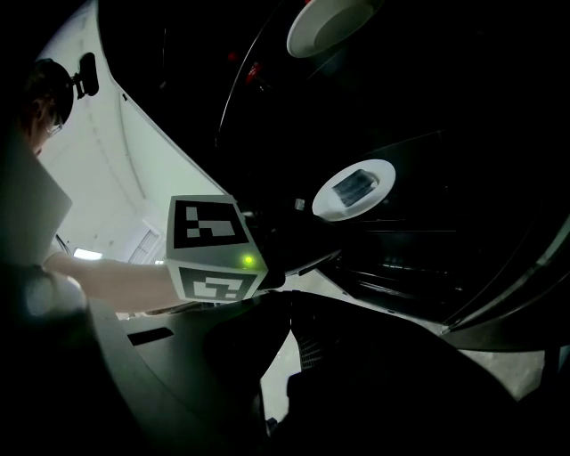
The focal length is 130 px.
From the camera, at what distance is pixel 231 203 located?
12.3cm

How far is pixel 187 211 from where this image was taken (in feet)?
0.29

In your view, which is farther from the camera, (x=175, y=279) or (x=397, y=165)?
(x=397, y=165)

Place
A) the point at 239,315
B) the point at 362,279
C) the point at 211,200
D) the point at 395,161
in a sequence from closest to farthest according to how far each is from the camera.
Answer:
1. the point at 239,315
2. the point at 211,200
3. the point at 395,161
4. the point at 362,279

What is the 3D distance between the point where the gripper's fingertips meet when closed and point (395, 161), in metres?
0.35

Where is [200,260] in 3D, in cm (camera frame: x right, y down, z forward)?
(-5.3, 1.9, 6.9)

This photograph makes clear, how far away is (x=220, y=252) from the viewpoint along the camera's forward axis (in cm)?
8.0

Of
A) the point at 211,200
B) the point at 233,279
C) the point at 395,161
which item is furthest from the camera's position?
the point at 395,161

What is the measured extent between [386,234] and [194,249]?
442 millimetres

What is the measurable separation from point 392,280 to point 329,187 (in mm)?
379

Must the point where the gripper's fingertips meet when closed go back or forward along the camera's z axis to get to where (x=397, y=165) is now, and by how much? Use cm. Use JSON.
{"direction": "forward", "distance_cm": 14.6}

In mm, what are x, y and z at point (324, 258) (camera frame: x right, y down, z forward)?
(37, 35, 146)

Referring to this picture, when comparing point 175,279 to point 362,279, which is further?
point 362,279

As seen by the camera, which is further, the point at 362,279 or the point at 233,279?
the point at 362,279

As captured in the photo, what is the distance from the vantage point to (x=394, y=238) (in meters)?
0.34

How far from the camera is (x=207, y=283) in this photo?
8.1cm

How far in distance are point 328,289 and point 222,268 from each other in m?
0.66

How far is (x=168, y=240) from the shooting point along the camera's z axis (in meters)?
0.07

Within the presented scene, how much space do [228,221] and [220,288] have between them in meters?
0.05

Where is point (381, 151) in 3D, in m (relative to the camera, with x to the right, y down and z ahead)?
(0.208, -0.175, 0.253)

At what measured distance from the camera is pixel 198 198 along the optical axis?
0.10 metres

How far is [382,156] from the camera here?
25.8 centimetres

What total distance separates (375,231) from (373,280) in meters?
0.17

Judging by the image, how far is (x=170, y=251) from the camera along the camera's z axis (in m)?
0.06

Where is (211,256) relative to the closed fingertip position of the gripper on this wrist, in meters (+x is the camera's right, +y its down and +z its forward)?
(-0.042, -0.035, -0.032)

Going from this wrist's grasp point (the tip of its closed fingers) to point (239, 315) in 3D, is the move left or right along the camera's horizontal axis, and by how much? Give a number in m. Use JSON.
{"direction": "left", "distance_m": 0.021}

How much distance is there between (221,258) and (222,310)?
3.1 centimetres
